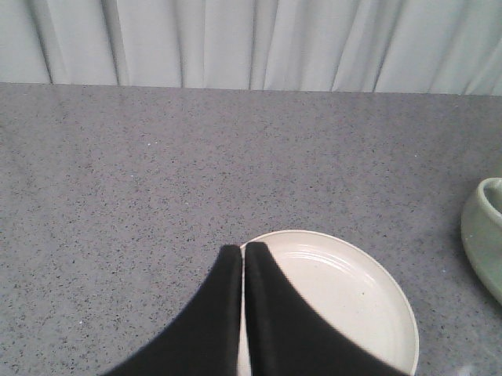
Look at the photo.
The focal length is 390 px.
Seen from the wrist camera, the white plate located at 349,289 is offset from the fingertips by 115 millimetres to the right.
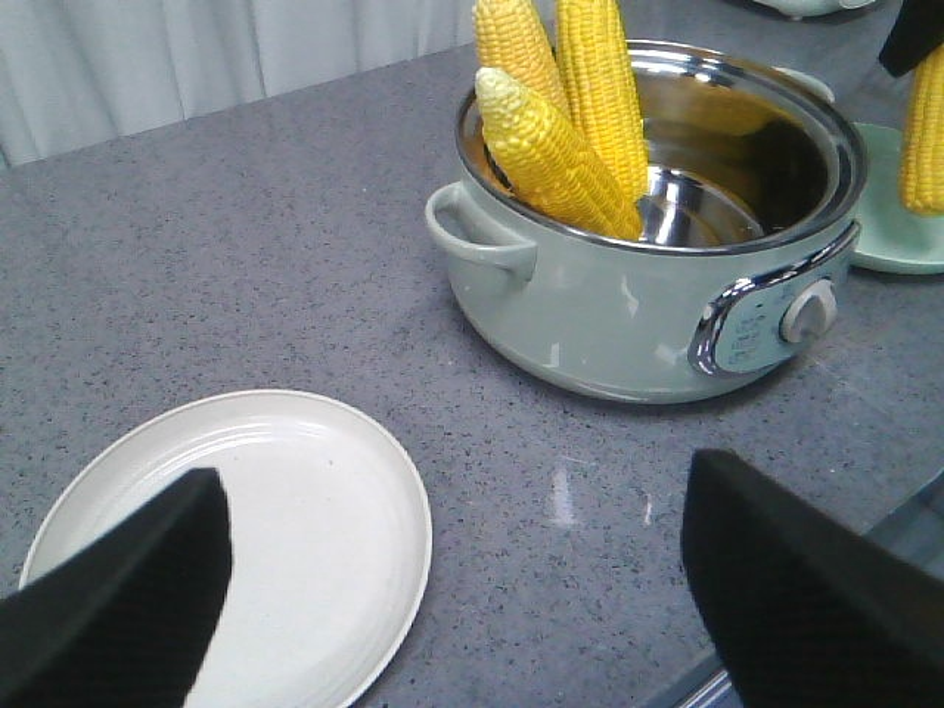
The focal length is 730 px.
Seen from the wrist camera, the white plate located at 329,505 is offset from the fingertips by 67 millimetres to the left.
